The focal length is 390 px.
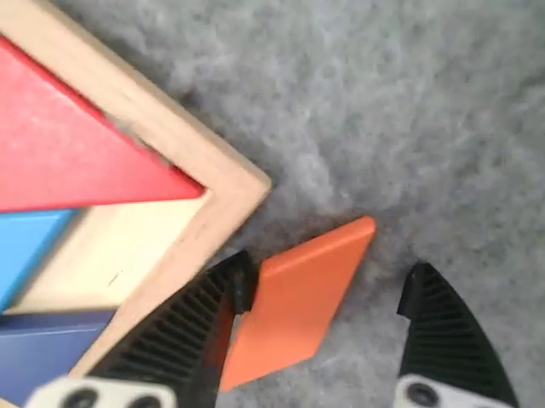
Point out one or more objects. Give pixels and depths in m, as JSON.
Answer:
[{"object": "orange parallelogram", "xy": [299, 298], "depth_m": 0.122}]

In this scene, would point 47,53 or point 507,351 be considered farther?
point 507,351

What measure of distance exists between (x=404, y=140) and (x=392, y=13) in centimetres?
3.3

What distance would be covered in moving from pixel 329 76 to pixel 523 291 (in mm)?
98

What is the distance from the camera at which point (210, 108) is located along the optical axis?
0.104m

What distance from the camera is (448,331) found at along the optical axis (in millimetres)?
92

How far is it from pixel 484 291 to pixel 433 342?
5.3cm

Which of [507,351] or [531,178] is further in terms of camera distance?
[507,351]

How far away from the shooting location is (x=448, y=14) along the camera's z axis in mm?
98

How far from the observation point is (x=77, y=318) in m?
0.127

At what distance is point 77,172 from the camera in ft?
0.337

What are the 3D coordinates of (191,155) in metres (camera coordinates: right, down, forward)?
(-0.020, -0.012, 0.102)

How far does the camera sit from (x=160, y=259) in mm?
121

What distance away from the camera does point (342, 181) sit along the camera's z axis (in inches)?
4.45

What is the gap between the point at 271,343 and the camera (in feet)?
0.431

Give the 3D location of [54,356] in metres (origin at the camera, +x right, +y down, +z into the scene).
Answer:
(-0.070, 0.051, 0.128)

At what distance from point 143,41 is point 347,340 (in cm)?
11.2
